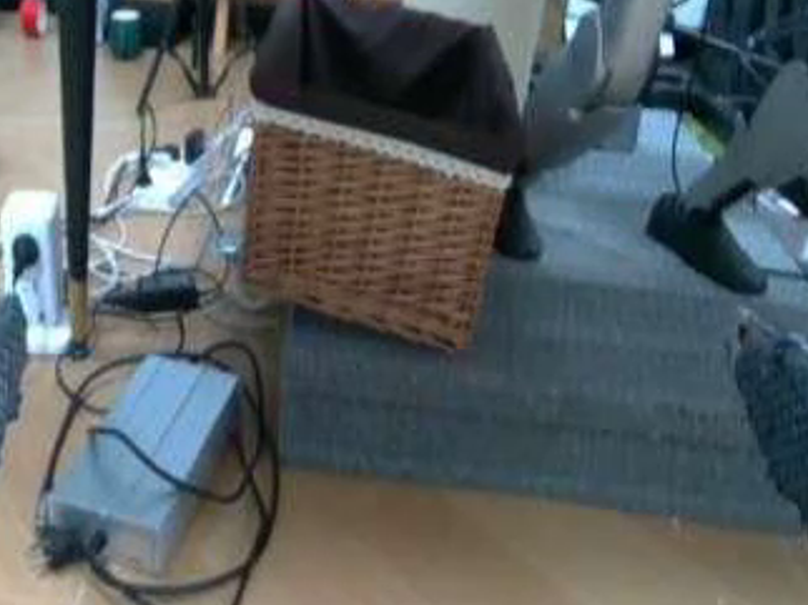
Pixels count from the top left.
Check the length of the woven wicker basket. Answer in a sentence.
The estimate for the length of the woven wicker basket is 285 mm.
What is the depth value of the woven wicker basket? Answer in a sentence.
The distance from the camera to the woven wicker basket is 954 mm.
